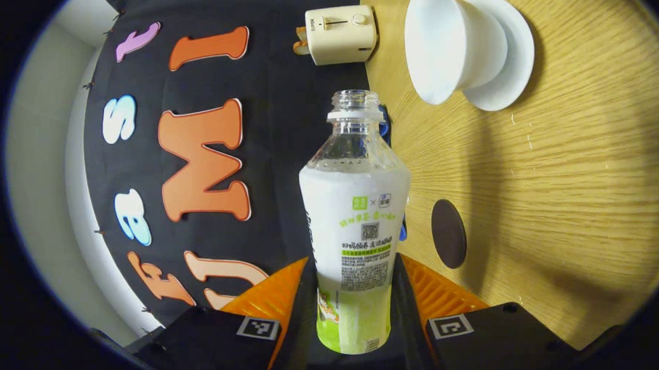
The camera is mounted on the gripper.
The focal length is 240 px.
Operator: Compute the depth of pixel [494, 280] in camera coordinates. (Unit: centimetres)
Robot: approximately 15.5 cm
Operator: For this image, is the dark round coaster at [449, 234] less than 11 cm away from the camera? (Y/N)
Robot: N
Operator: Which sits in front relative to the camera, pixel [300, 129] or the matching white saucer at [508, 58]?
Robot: the matching white saucer at [508, 58]
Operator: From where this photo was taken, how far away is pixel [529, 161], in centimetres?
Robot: approximately 11.2 cm
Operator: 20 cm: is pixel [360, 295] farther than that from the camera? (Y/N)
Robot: N
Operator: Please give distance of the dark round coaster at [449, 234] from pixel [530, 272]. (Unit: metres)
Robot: approximately 0.143 m
